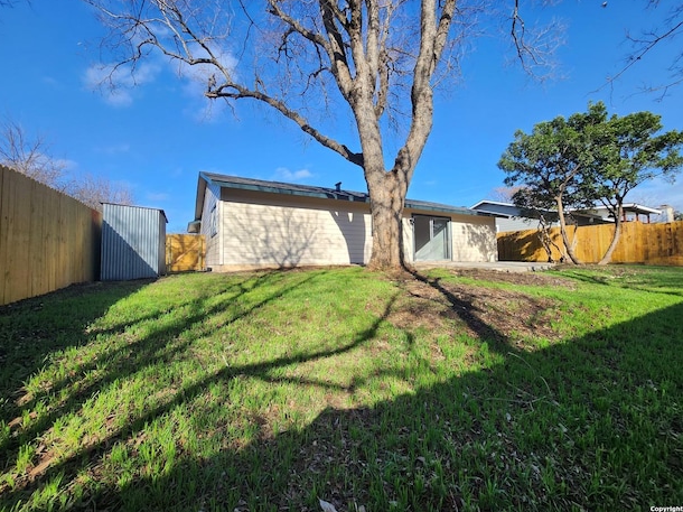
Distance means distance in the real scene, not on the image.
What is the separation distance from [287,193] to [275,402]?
8.11 m

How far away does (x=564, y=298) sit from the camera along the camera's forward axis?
196 inches

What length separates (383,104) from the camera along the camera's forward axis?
8377 mm

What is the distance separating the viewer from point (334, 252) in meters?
11.3

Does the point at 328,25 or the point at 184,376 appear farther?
the point at 328,25

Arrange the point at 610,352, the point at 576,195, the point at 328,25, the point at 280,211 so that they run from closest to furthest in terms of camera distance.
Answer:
the point at 610,352 → the point at 328,25 → the point at 280,211 → the point at 576,195

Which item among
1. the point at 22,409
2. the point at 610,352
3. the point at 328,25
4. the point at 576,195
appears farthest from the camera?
the point at 576,195

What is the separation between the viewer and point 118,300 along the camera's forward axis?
4866 mm

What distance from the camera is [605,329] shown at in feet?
12.5

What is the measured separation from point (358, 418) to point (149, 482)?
1.23 metres

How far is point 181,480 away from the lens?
1.61 m

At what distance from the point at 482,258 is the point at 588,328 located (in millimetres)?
12275

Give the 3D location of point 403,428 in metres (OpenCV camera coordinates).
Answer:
(0.41, 1.14, 2.11)

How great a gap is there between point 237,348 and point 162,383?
0.81 metres

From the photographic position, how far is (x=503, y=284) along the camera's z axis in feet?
20.2

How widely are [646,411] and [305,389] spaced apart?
8.22 feet

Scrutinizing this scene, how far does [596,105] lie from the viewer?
11734mm

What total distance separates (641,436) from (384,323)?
240cm

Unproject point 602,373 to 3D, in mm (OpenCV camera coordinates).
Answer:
(2357, 1059, 2853)

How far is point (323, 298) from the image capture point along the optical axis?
4899mm

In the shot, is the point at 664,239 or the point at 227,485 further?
the point at 664,239

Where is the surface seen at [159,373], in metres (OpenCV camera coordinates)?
(-1.46, 0.95, 2.59)
